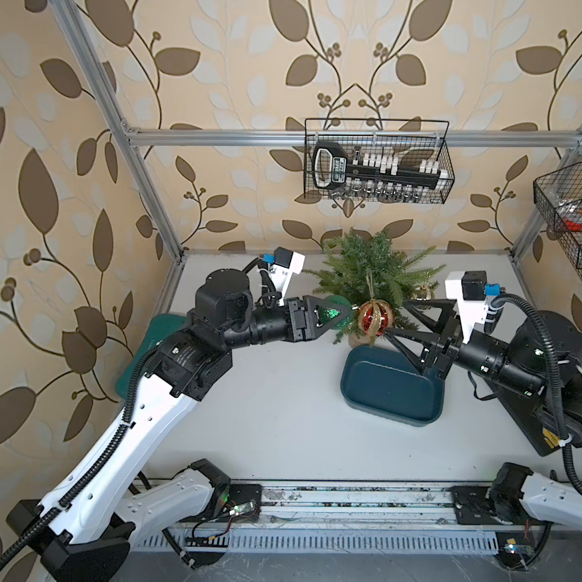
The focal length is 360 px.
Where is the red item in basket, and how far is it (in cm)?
(572, 227), 83.7 cm
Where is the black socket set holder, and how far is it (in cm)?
(378, 175), 84.9 cm
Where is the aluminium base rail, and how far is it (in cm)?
(321, 504), 76.4 cm
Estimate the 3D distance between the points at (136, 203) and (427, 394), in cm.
99.3
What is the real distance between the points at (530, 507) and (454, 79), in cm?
90.1
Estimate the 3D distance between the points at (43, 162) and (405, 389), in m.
0.936
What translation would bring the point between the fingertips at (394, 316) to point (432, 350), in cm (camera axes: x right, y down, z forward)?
3.3, 3.7, -8.2
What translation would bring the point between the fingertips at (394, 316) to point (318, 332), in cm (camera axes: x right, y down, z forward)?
-11.5, 2.1, -2.0
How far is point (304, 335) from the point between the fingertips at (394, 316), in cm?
14.0
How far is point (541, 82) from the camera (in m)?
0.843
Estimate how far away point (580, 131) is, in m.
0.925
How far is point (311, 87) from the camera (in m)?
0.849
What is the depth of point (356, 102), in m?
0.885
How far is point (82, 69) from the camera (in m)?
0.800
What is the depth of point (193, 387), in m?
0.441
